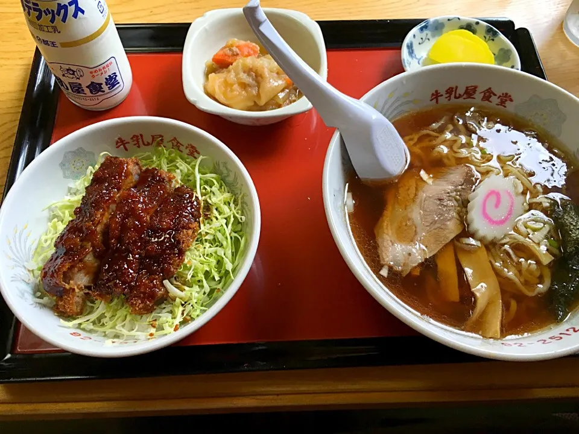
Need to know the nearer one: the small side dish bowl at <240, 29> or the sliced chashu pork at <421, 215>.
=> sliced chashu pork
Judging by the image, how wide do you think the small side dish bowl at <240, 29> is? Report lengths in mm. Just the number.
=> 107
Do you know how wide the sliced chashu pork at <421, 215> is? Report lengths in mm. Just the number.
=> 50
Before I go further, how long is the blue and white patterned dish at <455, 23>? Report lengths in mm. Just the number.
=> 85
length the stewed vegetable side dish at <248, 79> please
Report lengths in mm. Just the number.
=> 71
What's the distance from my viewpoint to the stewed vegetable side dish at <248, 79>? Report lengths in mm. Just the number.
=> 454
